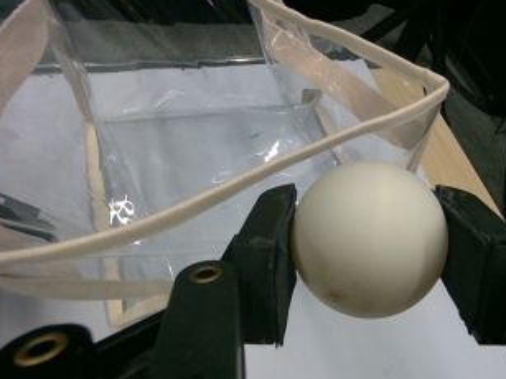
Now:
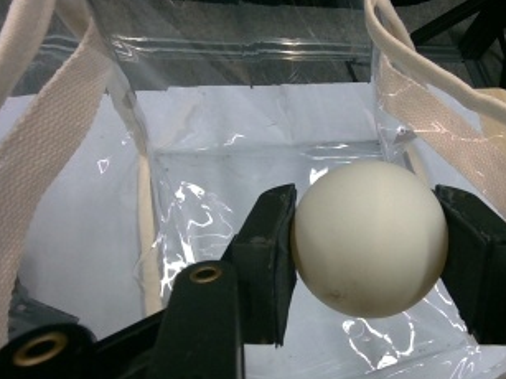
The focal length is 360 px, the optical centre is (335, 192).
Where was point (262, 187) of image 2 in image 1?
[196, 145]
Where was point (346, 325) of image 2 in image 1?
hidden
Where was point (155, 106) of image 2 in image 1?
[100, 83]
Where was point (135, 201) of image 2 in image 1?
[84, 156]
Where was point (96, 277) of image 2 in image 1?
[52, 214]
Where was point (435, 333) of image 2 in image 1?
hidden
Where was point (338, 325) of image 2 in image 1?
hidden
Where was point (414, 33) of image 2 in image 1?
hidden
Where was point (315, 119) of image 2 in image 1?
[239, 91]
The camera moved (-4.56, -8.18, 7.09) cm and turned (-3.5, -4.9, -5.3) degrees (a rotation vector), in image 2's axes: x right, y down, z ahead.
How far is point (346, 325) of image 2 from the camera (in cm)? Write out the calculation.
Same point in image 1: hidden, so can't triangulate
Depth ≈ 27.9 cm
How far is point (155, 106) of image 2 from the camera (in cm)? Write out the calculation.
Same point in image 1: (100, 83)
Lens distortion: small
With the camera's turn undone = (100, 83) rotated by (3.5, 4.9, 5.3) degrees = (149, 45)
Disparity in y = 45 - 106 = -61 px
Pixels from centre = 45 - 192 = -147 px
Depth = (focal length * move down - pixels from centre * move ahead) / disparity = (360 * (-8.18) - (-147) * 7.09) / (-61) = (-2944.8 - (-1042.23)) / (-61) = -1902.57 / (-61) = 31.2 cm
